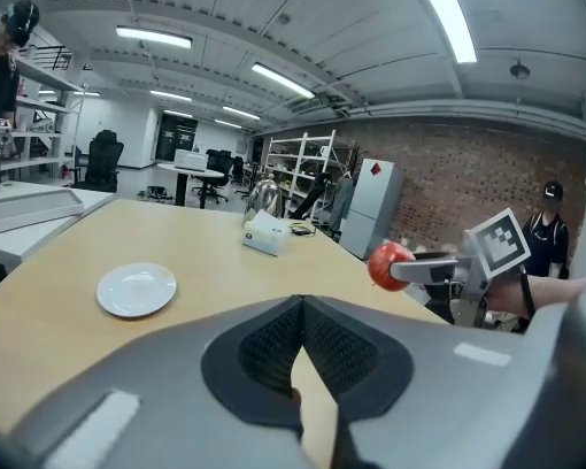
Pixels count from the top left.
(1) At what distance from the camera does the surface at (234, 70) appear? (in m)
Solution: About 2.525 metres from the camera.
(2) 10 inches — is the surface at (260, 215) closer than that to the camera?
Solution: no
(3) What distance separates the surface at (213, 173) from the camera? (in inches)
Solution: The surface at (213, 173) sits about 95.0 inches away.
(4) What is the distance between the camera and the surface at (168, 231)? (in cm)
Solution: Its depth is about 49.2 centimetres.
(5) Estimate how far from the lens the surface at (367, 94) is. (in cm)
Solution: About 249.4 centimetres from the camera.
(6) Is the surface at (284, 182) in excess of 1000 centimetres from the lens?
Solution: no
